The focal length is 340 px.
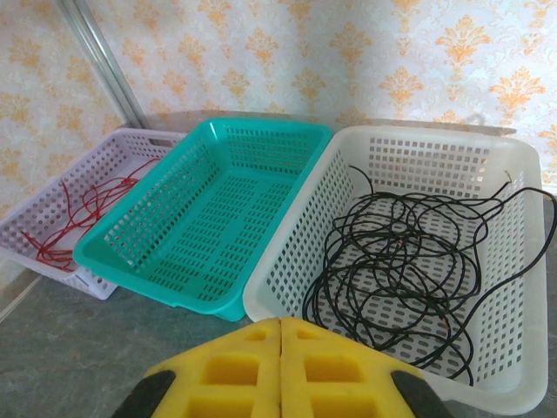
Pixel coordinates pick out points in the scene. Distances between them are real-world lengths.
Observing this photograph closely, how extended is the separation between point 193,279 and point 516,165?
46.6 centimetres

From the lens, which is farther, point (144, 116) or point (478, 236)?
point (144, 116)

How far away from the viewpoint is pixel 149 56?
2.123 ft

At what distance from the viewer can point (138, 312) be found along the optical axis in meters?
0.490

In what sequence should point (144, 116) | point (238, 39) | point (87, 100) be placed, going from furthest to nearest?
point (144, 116)
point (87, 100)
point (238, 39)

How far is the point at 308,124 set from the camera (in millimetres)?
567

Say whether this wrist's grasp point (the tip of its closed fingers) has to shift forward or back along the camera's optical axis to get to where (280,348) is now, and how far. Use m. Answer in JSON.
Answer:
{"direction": "back", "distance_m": 0.021}

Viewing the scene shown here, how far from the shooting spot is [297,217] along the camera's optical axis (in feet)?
1.394

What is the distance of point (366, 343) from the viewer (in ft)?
1.272

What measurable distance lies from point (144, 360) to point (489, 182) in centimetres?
52.3

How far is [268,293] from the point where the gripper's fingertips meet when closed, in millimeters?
288

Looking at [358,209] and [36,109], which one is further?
[36,109]

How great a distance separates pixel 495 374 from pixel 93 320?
19.90 inches

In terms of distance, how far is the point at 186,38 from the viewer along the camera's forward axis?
0.585m

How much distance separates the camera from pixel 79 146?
0.686 metres

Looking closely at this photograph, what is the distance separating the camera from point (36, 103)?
60.1cm

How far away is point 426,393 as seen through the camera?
0.057 meters

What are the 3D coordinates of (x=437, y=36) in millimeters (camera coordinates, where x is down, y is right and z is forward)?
(-214, 196, 425)

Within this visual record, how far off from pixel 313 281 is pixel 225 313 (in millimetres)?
121

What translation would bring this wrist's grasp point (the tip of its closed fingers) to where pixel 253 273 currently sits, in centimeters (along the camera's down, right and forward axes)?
(3.8, -3.1, 27.6)

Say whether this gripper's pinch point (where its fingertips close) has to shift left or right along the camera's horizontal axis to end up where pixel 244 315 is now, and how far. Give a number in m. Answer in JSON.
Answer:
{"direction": "left", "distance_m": 0.050}

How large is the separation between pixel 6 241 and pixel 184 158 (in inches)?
13.33

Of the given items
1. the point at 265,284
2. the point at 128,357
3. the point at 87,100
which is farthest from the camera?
the point at 87,100

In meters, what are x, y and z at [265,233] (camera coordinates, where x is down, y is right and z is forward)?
(0.033, -0.019, 0.408)

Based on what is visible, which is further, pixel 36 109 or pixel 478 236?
pixel 36 109

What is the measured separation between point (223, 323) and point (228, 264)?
93mm

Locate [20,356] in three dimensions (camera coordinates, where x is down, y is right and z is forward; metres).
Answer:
(0.212, -0.368, 0.475)
